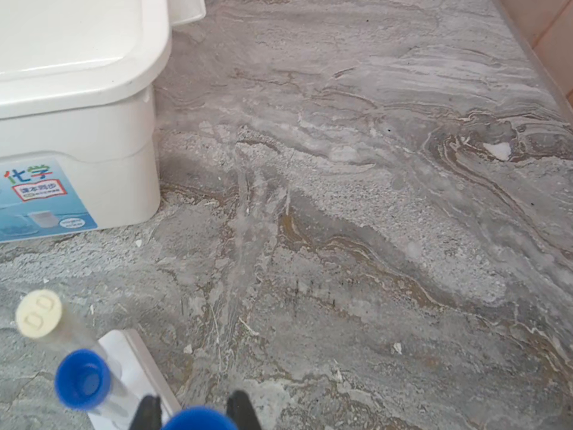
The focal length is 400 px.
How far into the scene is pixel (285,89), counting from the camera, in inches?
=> 15.4in
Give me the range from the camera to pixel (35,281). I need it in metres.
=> 0.276m
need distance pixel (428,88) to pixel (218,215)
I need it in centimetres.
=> 23.7cm
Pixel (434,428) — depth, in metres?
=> 0.286m
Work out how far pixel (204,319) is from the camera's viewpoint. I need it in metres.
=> 0.287m
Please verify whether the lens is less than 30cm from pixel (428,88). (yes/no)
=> no
